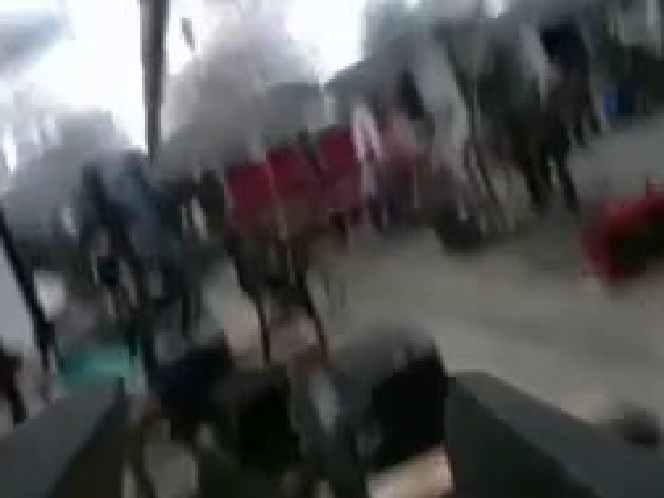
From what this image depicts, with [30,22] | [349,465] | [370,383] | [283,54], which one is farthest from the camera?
[283,54]

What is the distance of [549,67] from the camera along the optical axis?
198.52 inches

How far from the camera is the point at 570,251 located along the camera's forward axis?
5236 mm

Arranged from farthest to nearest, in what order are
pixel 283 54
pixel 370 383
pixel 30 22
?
pixel 283 54, pixel 30 22, pixel 370 383

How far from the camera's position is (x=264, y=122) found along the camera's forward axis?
4.965 m

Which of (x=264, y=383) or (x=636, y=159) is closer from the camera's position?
(x=264, y=383)

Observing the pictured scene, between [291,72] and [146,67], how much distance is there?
2.726 feet

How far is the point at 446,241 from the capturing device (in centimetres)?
524.1

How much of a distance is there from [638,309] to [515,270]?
135.4 cm

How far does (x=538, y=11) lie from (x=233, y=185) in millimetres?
1979

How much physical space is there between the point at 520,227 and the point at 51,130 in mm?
2797

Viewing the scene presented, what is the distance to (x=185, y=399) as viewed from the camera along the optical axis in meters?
0.657

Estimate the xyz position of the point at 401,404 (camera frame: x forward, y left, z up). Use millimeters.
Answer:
(2645, -203, -474)

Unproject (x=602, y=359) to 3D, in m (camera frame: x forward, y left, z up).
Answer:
(3.646, -1.087, -0.453)

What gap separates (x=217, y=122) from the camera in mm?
4930

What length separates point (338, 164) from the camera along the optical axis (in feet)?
16.652

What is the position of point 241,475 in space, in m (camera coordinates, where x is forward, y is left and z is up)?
(0.614, 0.067, -0.164)

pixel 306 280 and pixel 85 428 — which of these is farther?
pixel 306 280

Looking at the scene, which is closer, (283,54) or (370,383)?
(370,383)

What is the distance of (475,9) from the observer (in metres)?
4.944

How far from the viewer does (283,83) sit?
4936mm

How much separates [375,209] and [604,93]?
1.444m

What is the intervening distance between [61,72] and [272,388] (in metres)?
4.373
